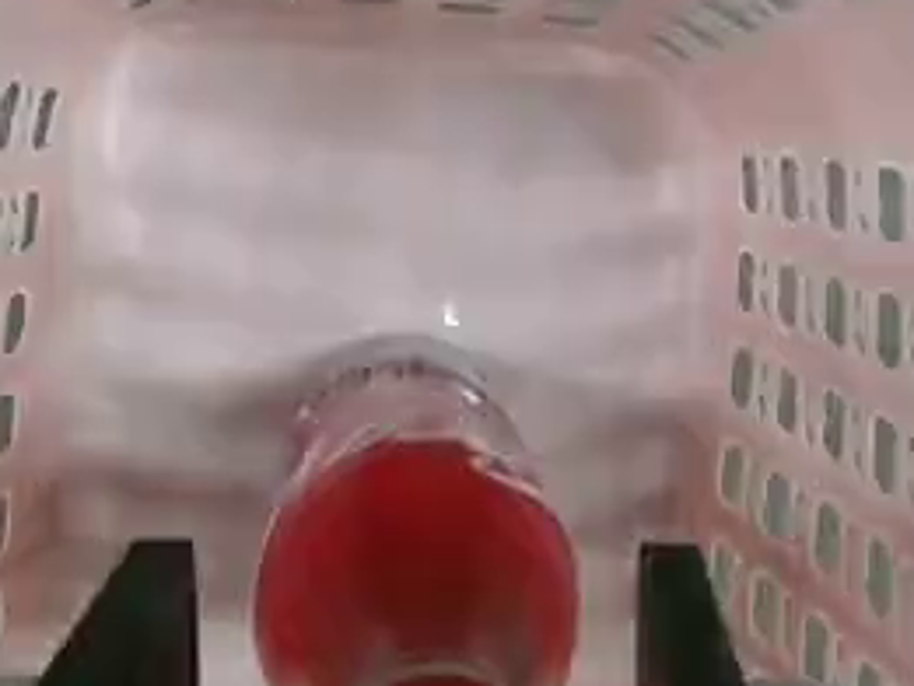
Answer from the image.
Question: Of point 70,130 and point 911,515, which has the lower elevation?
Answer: point 70,130

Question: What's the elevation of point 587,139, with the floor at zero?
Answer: 0.0 inches

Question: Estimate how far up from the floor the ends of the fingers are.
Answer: 6.6 inches

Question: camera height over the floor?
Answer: 12.7 inches

